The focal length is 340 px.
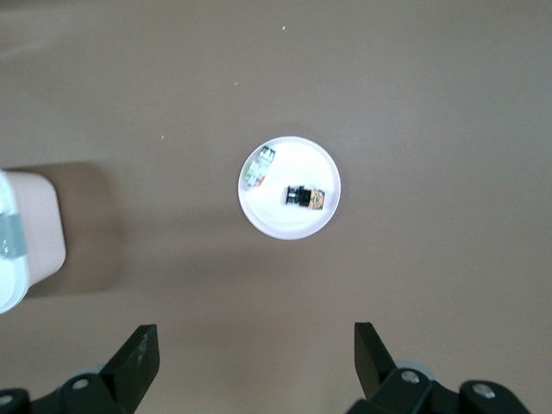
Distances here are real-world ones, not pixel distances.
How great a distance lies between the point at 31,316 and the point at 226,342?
399mm

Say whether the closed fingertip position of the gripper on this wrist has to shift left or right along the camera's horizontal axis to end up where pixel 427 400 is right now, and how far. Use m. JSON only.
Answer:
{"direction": "right", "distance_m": 0.054}

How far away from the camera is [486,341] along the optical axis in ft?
2.109

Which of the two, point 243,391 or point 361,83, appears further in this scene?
point 243,391

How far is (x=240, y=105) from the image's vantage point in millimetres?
609

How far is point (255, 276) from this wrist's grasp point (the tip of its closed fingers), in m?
0.486

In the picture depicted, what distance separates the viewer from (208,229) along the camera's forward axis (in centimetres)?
63.7

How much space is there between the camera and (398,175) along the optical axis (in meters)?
0.614

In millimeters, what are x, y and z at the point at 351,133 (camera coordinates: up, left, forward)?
(137, -134, 608)

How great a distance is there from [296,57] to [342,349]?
22.07 inches

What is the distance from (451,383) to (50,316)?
0.813 m

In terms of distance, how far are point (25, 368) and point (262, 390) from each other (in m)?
0.490

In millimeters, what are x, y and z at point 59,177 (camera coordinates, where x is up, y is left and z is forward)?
(60, 418, 634)

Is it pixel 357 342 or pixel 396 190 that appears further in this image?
pixel 396 190

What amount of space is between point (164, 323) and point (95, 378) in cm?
60.3

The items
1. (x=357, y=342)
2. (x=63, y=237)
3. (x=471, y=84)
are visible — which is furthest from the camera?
(x=63, y=237)

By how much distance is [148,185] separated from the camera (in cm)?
63.1

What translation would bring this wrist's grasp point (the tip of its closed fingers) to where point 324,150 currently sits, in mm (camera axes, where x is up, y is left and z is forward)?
(164, -95, 440)

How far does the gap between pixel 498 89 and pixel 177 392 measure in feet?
2.768

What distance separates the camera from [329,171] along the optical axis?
612mm

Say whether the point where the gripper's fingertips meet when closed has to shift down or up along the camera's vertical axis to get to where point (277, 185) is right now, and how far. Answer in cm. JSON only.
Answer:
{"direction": "up", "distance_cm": 10.3}

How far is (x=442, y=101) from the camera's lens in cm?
59.6

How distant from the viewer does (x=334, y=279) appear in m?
0.639

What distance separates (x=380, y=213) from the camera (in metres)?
0.623

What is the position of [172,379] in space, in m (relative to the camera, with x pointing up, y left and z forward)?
(-0.349, 0.215, 0.673)

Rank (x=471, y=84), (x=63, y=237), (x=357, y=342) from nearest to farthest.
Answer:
1. (x=357, y=342)
2. (x=471, y=84)
3. (x=63, y=237)

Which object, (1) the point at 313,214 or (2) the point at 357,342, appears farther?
(1) the point at 313,214
